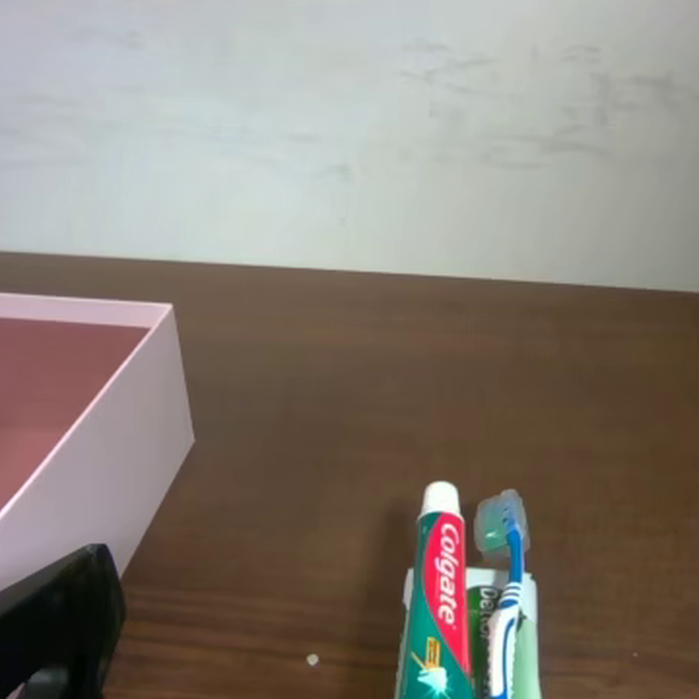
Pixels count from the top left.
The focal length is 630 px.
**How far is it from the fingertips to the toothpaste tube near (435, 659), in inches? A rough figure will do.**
Around 6 in to the toothpaste tube near (435, 659).

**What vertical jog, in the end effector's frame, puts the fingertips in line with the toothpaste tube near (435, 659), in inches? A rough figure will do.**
It's 5 in down.

